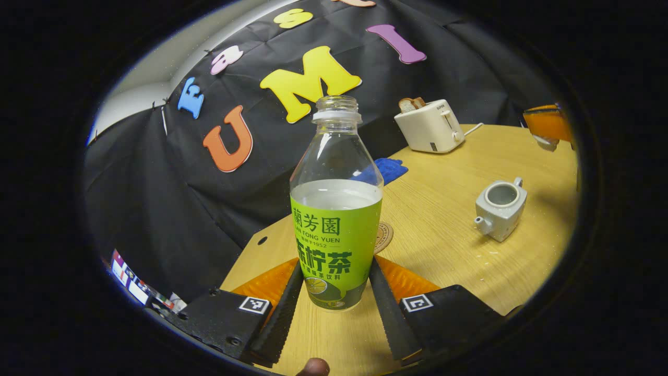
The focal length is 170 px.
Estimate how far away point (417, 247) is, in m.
0.209
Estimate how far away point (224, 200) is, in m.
0.704
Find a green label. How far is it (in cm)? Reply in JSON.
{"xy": [335, 233], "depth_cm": 8.8}
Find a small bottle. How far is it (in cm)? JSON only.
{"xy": [337, 178], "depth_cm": 8.7}
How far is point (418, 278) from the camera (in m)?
0.090
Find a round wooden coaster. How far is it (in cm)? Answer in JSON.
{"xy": [383, 236], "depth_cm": 27.0}
